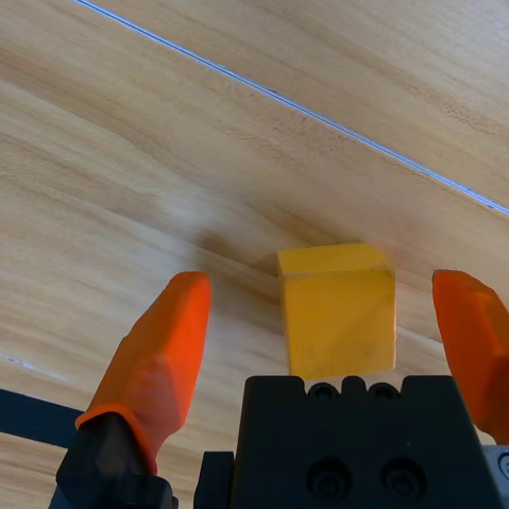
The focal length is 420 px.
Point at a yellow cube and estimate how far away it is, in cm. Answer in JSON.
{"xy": [338, 288], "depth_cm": 14.0}
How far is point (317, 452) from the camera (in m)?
0.07
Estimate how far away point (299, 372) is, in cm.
14.4
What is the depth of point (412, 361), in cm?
19.6
